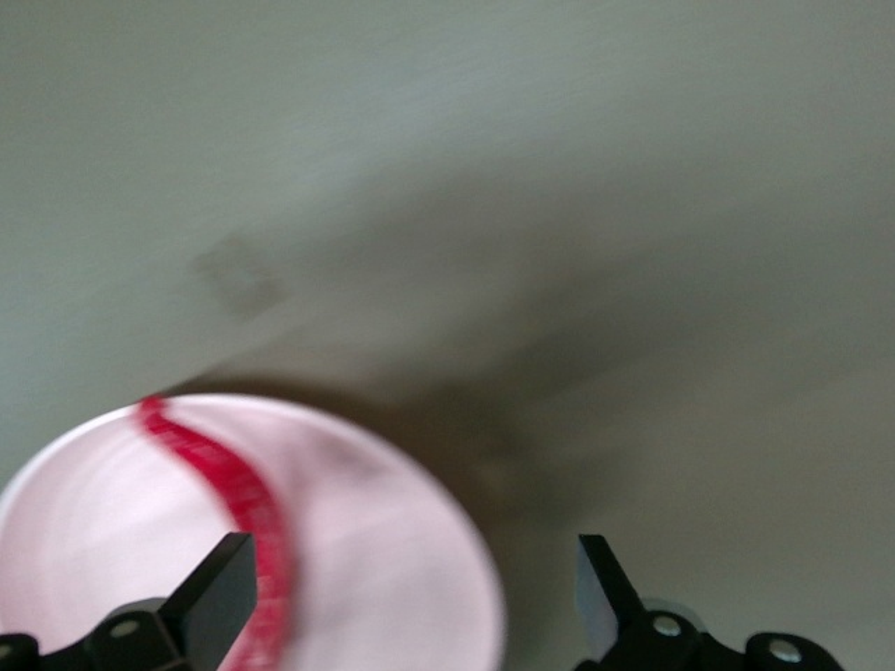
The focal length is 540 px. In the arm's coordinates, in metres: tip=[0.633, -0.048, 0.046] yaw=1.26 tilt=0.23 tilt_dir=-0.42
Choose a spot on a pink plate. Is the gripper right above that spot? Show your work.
Pink plate: pixel (378, 559)
Where the gripper would land: (424, 488)
Offset right in the image ≈ -0.020 m
Offset up in the image ≈ -0.036 m
Image right, in the arm's axes = (cos(yaw), sin(yaw)) = (cos(1.26), sin(1.26)) = (0.306, 0.952)
Image up, in the arm's axes = (-sin(yaw), cos(yaw)) = (-0.952, 0.306)
Move = offset right × image right + offset up × image up = -0.020 × (0.306, 0.952) + (-0.036) × (-0.952, 0.306) = (0.028, -0.030) m
New position = tip + move = (0.633, -0.048) + (0.028, -0.030) = (0.661, -0.078) m
Distance to move = √(0.028² + (-0.030)²) = 0.041 m
Lined up (within 0.02 m)? 0.041 ≥ 0.02, so no
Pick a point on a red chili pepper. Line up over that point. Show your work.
Red chili pepper: pixel (238, 489)
Where the gripper would land: (424, 488)
Offset right in the image ≈ -0.072 m
Offset up in the image ≈ -0.004 m
Image right, in the arm's axes = (cos(yaw), sin(yaw)) = (cos(1.26), sin(1.26)) = (0.306, 0.952)
Image up, in the arm's axes = (-sin(yaw), cos(yaw)) = (-0.952, 0.306)
Move = offset right × image right + offset up × image up = -0.072 × (0.306, 0.952) + (-0.004) × (-0.952, 0.306) = (-0.018, -0.070) m
New position = tip + move = (0.633, -0.048) + (-0.018, -0.070) = (0.615, -0.118) m
Distance to move = √((-0.018)² + (-0.070)²) = 0.072 m
Lined up to begin with (within 0.02 m)? 0.072 ≥ 0.02, so no
